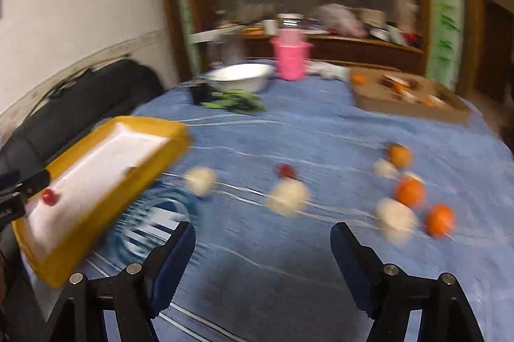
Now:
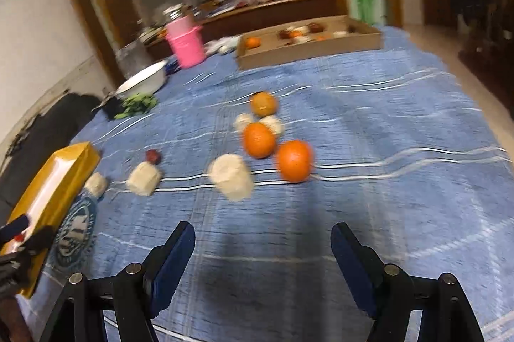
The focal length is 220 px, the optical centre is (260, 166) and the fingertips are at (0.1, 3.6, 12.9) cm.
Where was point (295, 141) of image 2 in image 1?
[442, 205]
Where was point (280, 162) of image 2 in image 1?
[431, 220]
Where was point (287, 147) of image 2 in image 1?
[441, 210]
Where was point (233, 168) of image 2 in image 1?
[409, 219]
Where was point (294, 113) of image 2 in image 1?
[425, 174]
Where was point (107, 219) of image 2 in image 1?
[225, 229]
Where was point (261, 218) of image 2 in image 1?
[415, 264]
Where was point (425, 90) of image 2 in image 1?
[502, 179]
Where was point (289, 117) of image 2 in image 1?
[423, 177]
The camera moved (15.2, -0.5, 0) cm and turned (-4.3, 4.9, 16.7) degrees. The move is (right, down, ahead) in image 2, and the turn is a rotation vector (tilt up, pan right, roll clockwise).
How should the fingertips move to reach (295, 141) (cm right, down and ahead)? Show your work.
Same point in image 1: (442, 205)
Lens distortion: too large to triangulate
Estimated depth: about 17.7 cm
Right of the camera = (x - centre x) * depth / focal length = (295 - 260) * 17.7 / 220 = 2.8 cm
Down from the camera = (y - centre y) * depth / focal length = (141 - 166) * 17.7 / 220 = -2.0 cm
Offset = (right, down, depth) - fingertips = (2.8, -2.0, 17.7) - (0.1, 3.6, 12.9) = (2.7, -5.6, 4.8) cm
Between the fingers? no
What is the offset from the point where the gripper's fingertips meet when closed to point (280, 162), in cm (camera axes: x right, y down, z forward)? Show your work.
Same point in image 1: (431, 220)
Lens distortion: too large to triangulate
Estimated depth: about 17.7 cm
Right of the camera = (x - centre x) * depth / focal length = (280 - 260) * 17.7 / 220 = 1.6 cm
Down from the camera = (y - centre y) * depth / focal length = (162 - 166) * 17.7 / 220 = -0.3 cm
Offset = (right, down, depth) - fingertips = (1.6, -0.3, 17.7) - (0.1, 3.6, 12.9) = (1.5, -3.9, 4.8) cm
Between the fingers? no
